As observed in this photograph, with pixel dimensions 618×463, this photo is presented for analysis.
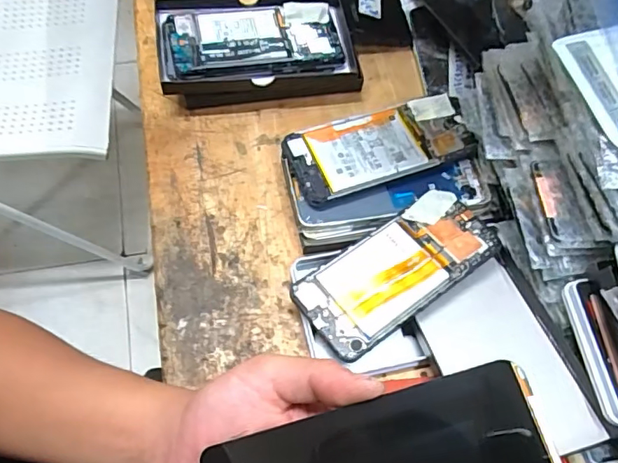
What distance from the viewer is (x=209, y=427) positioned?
0.836 feet

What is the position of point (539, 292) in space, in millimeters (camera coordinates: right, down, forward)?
(174, 47, 394)

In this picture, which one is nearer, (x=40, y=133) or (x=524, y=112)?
(x=524, y=112)

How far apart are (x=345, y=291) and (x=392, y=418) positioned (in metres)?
0.159

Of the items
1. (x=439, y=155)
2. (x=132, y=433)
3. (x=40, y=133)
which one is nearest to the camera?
(x=132, y=433)

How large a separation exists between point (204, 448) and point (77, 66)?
0.787 metres

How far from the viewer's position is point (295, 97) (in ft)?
1.631

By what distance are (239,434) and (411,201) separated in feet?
0.844

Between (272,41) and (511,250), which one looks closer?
(511,250)

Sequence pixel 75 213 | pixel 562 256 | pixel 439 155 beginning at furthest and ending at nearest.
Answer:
pixel 75 213 → pixel 439 155 → pixel 562 256

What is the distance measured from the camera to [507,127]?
413mm

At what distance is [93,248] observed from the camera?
1.016 metres

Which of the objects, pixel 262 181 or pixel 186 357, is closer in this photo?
pixel 186 357

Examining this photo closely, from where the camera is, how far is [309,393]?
0.824ft

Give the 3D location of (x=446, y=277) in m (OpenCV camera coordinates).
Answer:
(0.103, 0.035, 0.391)

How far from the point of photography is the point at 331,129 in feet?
1.505

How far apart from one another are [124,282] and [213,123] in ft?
2.450

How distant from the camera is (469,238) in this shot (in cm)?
40.8

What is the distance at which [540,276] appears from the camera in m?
0.386

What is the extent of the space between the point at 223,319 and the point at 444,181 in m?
0.222

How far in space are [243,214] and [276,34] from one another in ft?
0.577

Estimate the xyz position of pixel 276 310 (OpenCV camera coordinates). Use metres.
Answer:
(-0.026, 0.063, 0.403)

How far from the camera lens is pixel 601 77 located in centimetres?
33.4
